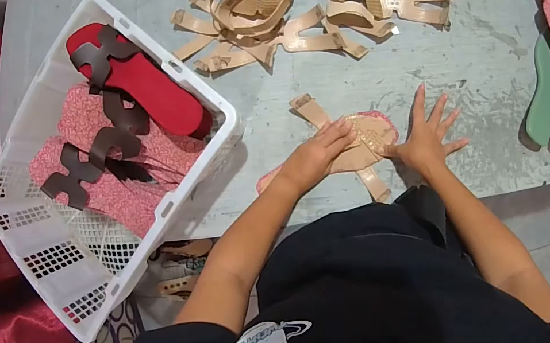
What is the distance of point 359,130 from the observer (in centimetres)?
55.0

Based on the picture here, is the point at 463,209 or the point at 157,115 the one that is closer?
the point at 463,209

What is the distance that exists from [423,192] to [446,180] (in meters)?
0.054

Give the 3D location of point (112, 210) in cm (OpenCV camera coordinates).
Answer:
(-25.7, 6.3, 51.5)

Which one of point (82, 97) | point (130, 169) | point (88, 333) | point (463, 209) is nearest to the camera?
point (463, 209)

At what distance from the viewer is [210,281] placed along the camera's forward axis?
0.362 m

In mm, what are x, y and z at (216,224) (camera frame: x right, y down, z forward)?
(-102, 92, 605)

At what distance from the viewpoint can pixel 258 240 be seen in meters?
0.423

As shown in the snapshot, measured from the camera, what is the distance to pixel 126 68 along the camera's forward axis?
1.511 ft

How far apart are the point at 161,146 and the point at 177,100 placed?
0.084 metres

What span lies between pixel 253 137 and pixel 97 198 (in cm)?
27.6

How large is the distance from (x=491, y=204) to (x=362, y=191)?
3.259ft

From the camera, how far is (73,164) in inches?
18.18

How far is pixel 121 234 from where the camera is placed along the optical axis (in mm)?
647

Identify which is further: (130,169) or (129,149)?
(130,169)

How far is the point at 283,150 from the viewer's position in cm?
58.3

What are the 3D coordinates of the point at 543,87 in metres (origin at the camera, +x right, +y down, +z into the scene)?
(0.464, -0.142, 0.476)

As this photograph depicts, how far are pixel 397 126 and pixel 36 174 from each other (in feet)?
1.861

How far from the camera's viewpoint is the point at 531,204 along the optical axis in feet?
3.849

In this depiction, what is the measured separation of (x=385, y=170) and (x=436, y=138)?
0.101 m

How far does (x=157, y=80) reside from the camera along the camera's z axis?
0.465 metres

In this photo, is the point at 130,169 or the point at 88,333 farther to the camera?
the point at 130,169

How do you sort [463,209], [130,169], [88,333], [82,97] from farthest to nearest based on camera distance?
[130,169], [88,333], [82,97], [463,209]
